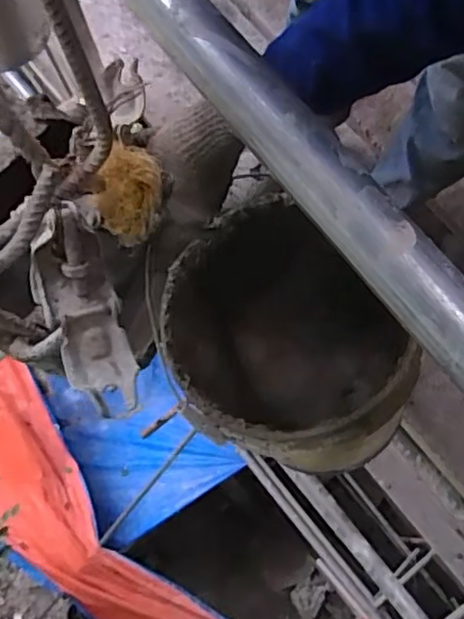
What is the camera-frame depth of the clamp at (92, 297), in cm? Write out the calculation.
Opposite edges: (53, 210), (120, 416)
Physical size across the line of sight ≈ 15.1 cm
Size in the image = √((120 − 53)² + (416 − 210)²) = 217 px
Focal length ≈ 610 px
Depth = focal length × physical size ÷ size in the image = 610 × 15.1 ÷ 217 = 42.4 cm
